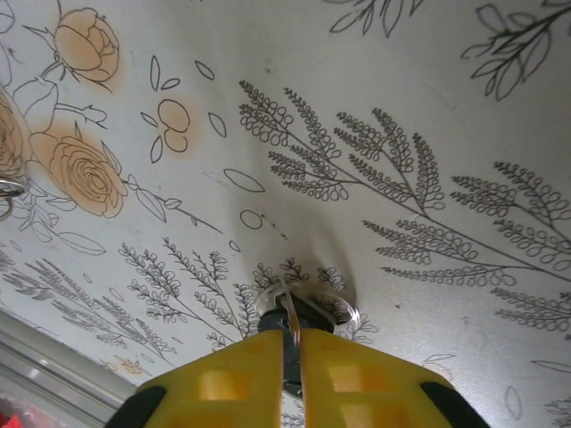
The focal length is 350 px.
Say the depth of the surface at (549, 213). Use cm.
approximately 6.8 cm
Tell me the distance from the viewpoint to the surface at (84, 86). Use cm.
approximately 8.9 cm
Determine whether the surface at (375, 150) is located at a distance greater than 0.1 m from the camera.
no
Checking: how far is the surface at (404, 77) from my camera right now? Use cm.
approximately 6.4 cm
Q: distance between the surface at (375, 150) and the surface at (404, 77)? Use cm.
approximately 1.5 cm
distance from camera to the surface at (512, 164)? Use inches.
approximately 2.6 in
